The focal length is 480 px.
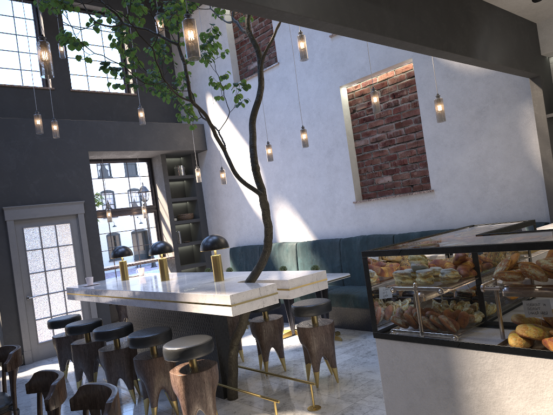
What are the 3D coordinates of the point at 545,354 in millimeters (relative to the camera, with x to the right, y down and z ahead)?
(1040, 551, 1850)

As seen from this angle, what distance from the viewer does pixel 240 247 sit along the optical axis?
8383 mm

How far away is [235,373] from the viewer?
13.8 ft

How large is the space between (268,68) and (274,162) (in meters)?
1.47

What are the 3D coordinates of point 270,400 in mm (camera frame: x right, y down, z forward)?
(-46, 1399, 3563)

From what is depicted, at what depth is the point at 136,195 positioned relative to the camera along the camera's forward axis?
886cm

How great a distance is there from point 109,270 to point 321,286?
556 centimetres

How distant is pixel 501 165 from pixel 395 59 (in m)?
1.86

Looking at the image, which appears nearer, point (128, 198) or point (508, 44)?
point (508, 44)

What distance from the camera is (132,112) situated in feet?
29.4

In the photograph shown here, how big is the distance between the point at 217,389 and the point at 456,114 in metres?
3.85

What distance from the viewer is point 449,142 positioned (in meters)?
5.45

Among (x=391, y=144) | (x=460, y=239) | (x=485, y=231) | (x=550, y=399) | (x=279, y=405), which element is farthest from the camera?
(x=391, y=144)

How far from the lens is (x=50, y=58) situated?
2.97 m

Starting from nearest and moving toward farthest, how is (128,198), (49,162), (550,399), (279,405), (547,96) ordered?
(550,399) < (279,405) < (547,96) < (49,162) < (128,198)

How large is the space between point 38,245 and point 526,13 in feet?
21.9

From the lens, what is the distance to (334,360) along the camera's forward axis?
426cm

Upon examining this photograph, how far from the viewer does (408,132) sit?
6.00 m

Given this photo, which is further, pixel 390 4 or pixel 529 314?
pixel 390 4

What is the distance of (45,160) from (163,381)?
462 centimetres

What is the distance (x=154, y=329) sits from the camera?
4.11 m

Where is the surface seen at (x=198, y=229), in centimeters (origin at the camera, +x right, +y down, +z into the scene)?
(-152, 34, 930)

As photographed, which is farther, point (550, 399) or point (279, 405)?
point (279, 405)
